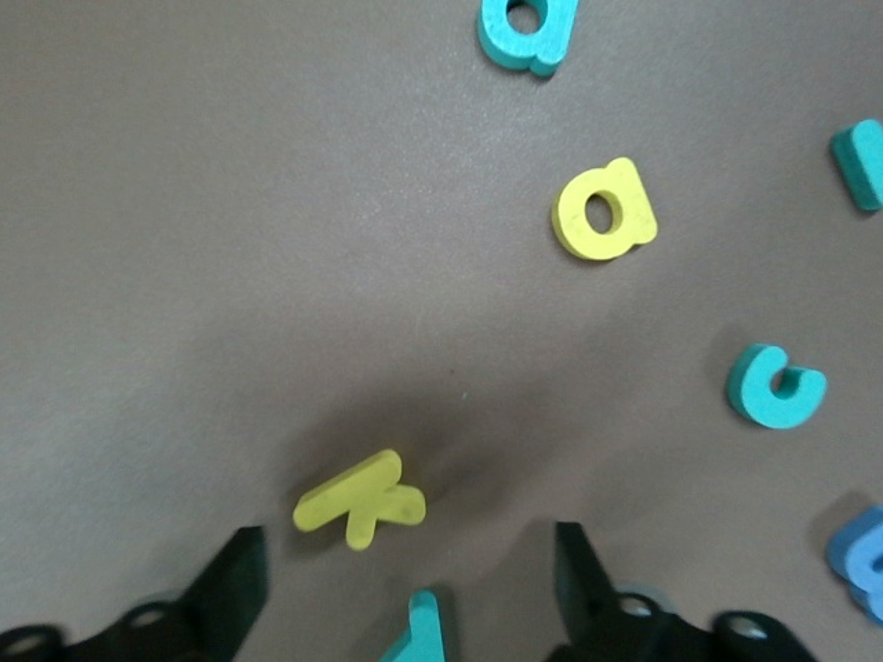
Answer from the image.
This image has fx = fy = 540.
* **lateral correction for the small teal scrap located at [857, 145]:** Right
